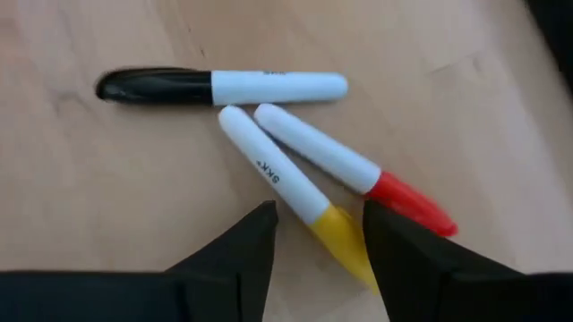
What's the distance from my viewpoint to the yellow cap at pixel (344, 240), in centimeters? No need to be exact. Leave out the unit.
10
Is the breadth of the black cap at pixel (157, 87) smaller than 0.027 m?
Yep
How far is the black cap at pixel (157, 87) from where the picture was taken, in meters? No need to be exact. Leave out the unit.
0.10
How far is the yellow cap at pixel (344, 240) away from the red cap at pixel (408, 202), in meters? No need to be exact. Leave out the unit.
0.03
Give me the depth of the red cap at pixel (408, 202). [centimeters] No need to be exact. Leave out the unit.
11
